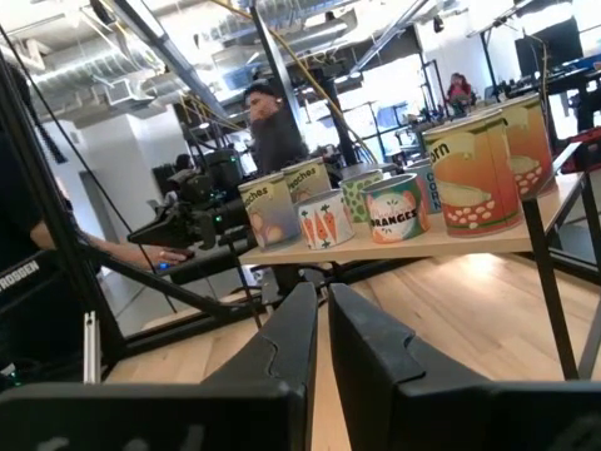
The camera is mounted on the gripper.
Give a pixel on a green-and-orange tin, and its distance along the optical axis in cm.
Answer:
<398, 209>, 42 cm
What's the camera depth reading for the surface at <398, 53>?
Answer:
462 cm
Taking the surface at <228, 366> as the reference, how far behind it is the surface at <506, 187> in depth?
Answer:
29 cm
